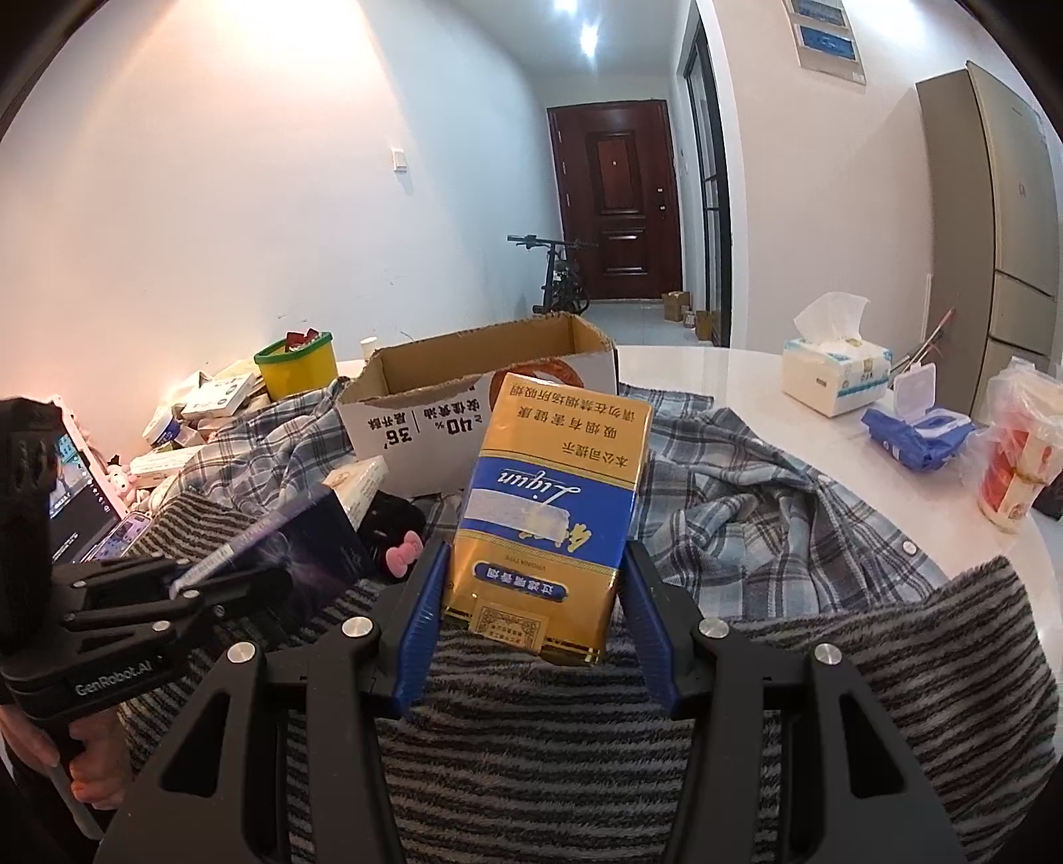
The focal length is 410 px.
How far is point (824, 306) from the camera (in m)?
0.361
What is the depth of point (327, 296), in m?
0.998
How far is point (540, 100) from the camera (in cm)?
290.2
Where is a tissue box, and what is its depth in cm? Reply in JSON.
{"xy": [836, 379], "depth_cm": 33.6}
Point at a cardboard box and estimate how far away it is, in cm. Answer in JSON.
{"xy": [418, 406], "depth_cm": 28.8}
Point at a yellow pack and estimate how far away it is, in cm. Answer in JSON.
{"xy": [548, 511], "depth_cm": 11.2}
